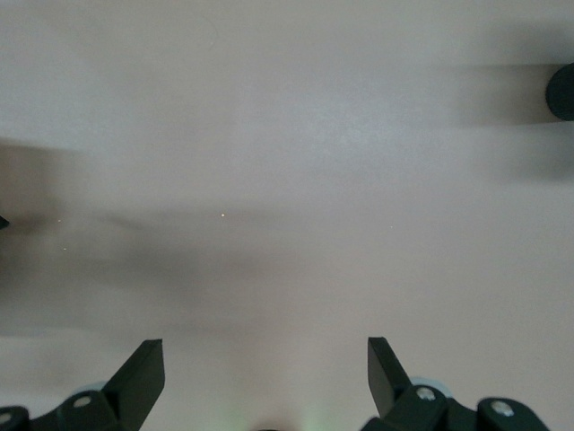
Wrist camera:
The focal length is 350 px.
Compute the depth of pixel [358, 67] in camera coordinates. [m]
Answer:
Approximately 0.600 metres
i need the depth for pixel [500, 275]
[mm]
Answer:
Approximately 652 millimetres
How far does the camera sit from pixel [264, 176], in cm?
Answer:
Approximately 63.3 centimetres
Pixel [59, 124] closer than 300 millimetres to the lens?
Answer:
No
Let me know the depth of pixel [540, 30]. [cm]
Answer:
Approximately 58.3 centimetres
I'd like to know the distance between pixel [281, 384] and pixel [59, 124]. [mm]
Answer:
Approximately 652 millimetres
